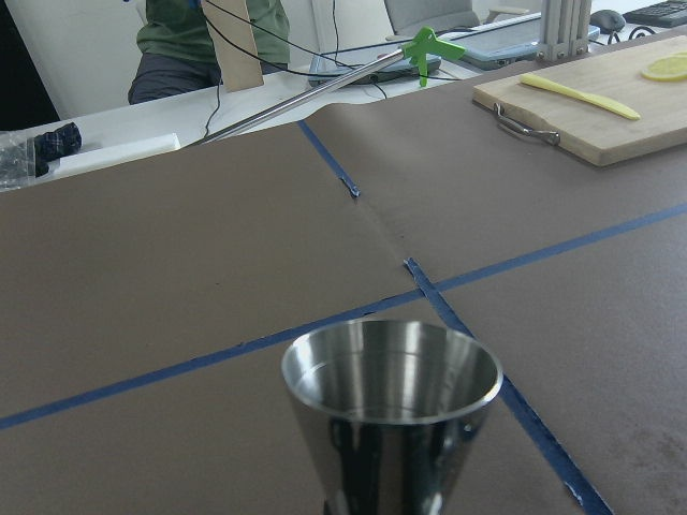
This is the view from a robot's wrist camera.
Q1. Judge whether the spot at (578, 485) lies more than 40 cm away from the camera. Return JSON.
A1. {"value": false}

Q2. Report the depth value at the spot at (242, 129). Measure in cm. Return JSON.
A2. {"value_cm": 85.6}

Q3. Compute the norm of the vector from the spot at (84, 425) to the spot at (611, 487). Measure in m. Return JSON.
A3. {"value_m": 0.285}

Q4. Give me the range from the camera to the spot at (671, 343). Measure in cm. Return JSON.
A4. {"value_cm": 28.5}

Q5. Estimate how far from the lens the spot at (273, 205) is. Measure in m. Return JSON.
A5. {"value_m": 0.486}

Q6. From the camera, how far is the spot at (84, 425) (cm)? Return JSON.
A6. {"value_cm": 29.7}

